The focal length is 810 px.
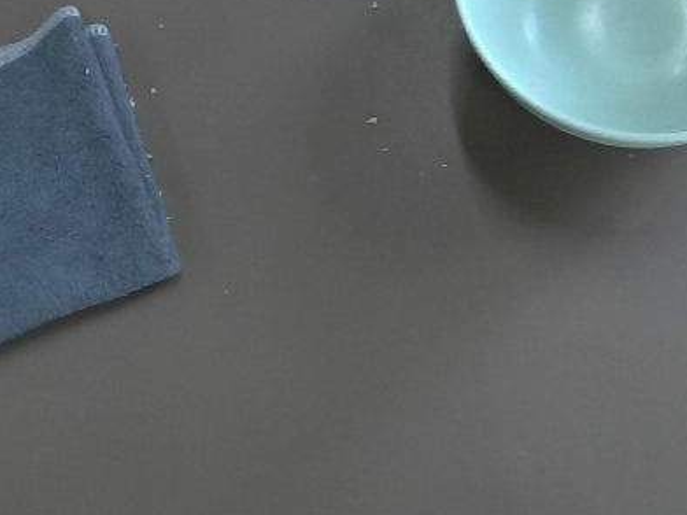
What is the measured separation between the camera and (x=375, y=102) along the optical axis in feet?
1.084

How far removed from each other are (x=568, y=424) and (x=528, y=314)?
0.142ft

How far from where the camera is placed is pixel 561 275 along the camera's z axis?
1.006 ft

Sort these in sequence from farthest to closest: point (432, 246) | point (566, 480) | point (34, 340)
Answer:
point (34, 340), point (432, 246), point (566, 480)

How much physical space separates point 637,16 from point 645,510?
188 mm

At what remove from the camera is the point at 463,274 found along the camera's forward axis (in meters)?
0.314

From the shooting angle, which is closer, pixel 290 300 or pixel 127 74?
pixel 290 300

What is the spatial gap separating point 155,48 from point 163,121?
34mm

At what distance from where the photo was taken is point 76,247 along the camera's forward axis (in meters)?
0.334

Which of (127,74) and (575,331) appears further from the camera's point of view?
(127,74)

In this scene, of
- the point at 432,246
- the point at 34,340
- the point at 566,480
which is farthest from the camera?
the point at 34,340

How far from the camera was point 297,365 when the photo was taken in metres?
0.322

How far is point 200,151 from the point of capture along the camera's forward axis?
34.2 centimetres

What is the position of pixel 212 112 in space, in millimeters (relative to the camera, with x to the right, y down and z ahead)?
(-55, -61, 343)

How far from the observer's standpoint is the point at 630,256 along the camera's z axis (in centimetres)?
30.3

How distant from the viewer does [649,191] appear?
30.5 centimetres

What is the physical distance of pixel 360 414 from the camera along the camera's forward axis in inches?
12.38

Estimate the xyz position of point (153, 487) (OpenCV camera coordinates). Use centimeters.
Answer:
(-7.4, 9.0, 32.6)

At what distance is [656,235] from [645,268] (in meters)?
0.014

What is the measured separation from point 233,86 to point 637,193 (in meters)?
0.171

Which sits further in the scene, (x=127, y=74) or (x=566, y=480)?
(x=127, y=74)

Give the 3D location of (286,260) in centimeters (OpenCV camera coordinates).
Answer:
(-2.3, 0.1, 32.8)
